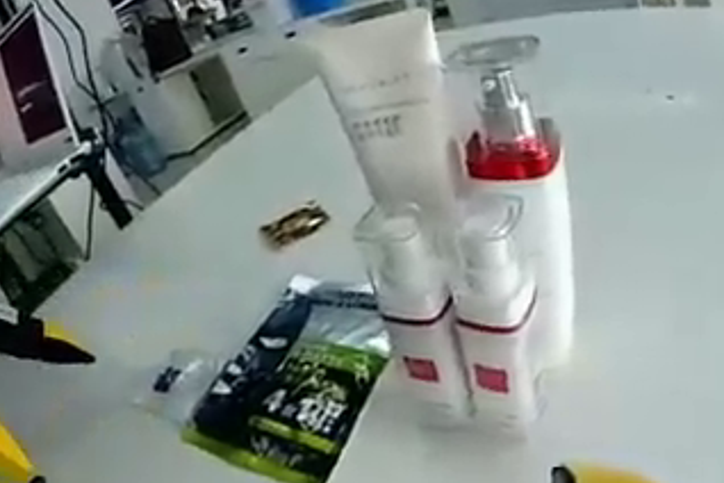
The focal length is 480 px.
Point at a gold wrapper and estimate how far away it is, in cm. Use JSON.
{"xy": [294, 222], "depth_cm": 47.7}
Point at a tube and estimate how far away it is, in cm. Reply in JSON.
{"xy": [376, 110], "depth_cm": 19.9}
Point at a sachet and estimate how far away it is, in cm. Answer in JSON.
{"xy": [174, 379], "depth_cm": 34.5}
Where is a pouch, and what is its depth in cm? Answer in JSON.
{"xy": [294, 386], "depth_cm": 28.7}
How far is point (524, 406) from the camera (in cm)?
18.5
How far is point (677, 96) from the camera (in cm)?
38.8
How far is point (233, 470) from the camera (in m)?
0.256
